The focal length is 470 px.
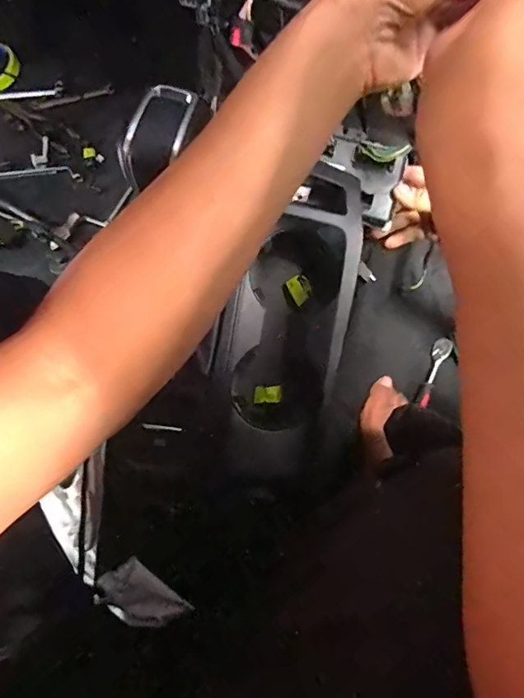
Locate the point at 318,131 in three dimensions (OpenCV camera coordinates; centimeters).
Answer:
(3.3, -12.8, 27.6)

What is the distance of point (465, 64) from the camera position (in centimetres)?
21.0

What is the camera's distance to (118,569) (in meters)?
0.426

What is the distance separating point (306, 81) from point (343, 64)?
24 mm

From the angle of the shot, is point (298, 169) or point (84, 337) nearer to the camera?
point (84, 337)

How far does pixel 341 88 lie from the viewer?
269mm

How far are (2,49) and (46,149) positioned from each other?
0.219 metres

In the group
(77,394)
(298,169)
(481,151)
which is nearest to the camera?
(481,151)

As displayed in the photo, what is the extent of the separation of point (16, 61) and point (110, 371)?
0.960 metres

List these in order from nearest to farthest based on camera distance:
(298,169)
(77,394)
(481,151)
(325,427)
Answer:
(481,151)
(77,394)
(298,169)
(325,427)

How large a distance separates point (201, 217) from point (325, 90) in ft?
0.329

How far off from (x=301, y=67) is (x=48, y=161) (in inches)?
31.23

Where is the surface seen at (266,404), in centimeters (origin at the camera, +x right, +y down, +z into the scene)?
(0.5, 6.1, 51.7)

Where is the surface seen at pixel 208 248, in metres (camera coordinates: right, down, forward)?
(-0.031, -0.058, 0.270)

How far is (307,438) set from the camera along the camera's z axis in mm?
467

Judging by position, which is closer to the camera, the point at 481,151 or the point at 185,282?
the point at 481,151

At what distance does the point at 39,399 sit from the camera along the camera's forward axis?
239 millimetres

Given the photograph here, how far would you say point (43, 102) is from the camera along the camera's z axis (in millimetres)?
938

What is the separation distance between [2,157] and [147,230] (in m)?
0.814

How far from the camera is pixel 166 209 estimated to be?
0.872ft

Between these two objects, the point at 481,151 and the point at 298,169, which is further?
the point at 298,169

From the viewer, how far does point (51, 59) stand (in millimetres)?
920

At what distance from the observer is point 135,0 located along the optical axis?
84.2 cm
